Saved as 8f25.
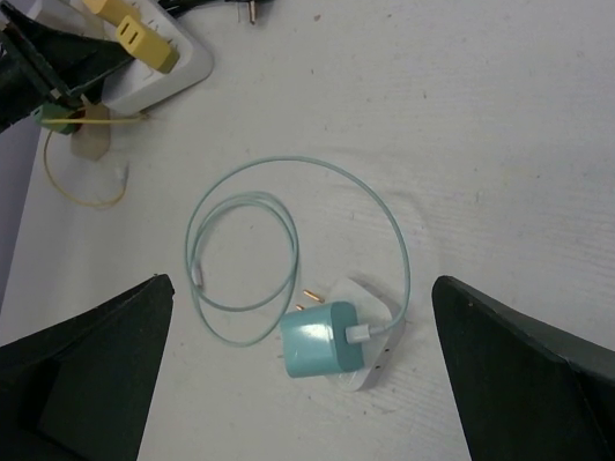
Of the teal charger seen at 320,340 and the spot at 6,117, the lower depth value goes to the teal charger seen at 320,340.
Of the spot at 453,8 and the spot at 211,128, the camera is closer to the spot at 453,8.
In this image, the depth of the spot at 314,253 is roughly 338 mm.
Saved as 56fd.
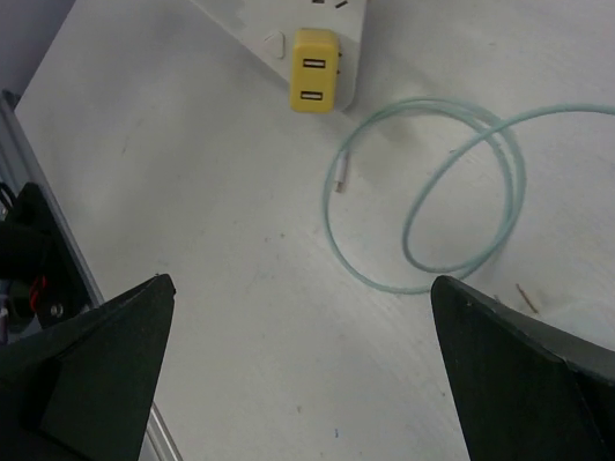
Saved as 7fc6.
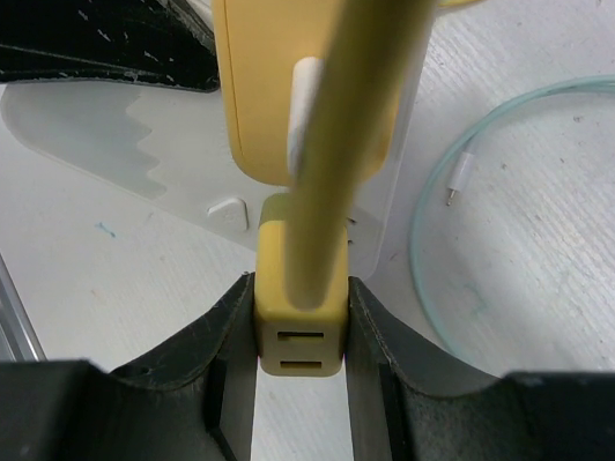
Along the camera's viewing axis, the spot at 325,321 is 101 mm out.
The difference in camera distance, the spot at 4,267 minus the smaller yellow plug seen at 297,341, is 167 mm.
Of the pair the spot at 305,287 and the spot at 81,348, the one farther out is the spot at 81,348.
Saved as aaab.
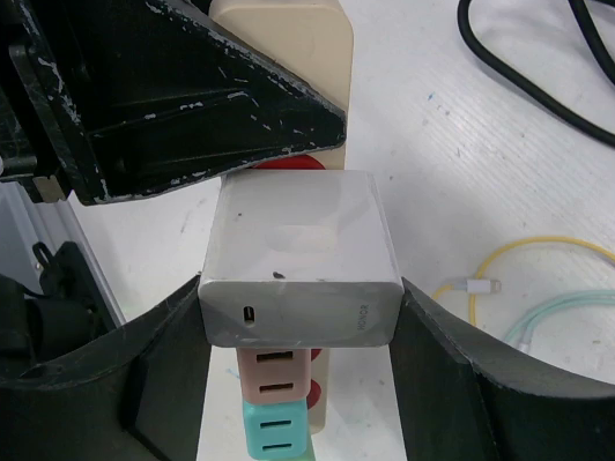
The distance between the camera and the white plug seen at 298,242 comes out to 130 mm.
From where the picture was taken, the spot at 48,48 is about 108 mm away.
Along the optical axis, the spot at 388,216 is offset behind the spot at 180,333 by 223 mm.
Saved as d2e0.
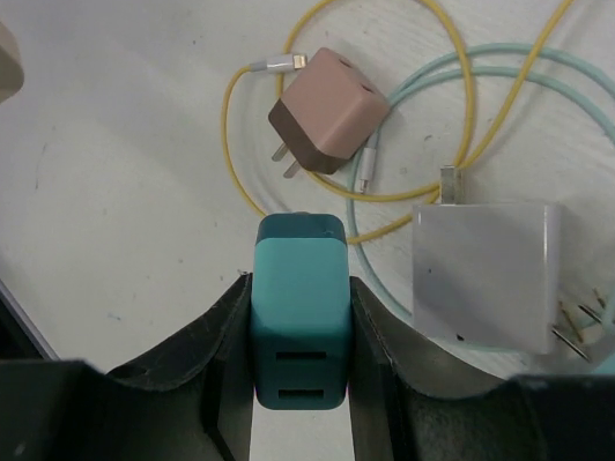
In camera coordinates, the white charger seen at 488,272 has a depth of 172 mm.
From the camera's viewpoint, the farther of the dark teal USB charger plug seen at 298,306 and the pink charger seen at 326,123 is the pink charger.
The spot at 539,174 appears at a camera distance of 185 mm.
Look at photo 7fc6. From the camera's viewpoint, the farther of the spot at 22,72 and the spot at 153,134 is the spot at 153,134.
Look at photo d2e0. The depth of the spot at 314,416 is 248 mm.
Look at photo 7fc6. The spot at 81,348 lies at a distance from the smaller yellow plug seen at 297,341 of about 196 mm.
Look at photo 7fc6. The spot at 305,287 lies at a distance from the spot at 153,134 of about 61 mm.
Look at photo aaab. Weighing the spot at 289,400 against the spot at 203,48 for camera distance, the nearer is the spot at 203,48.
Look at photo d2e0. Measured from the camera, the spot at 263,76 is 255 mm away.
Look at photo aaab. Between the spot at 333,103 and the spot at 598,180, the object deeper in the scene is the spot at 598,180.
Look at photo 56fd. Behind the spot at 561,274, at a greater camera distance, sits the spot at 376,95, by 80 mm.
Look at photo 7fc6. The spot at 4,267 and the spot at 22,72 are 234 mm apart.
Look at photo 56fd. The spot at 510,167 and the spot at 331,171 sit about 120 mm from each other.
